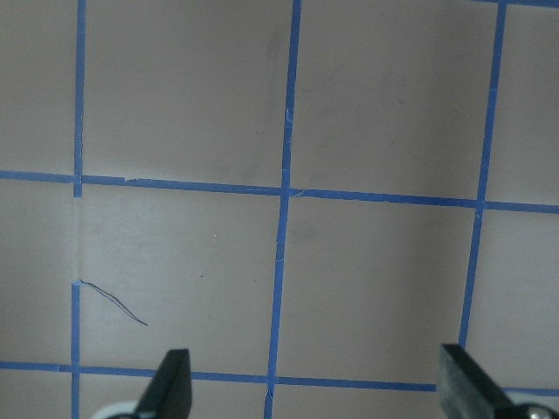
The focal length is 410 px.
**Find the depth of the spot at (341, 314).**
around 50.8 cm

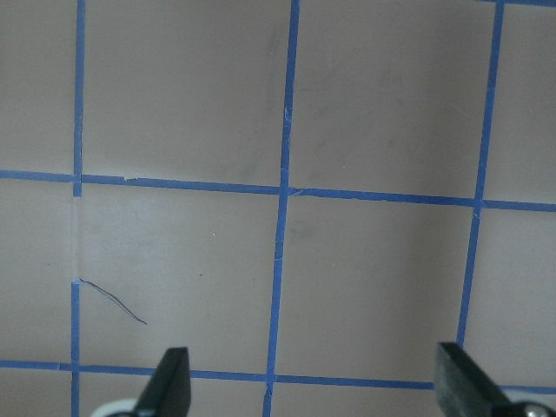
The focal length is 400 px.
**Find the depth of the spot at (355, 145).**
around 48.3 cm

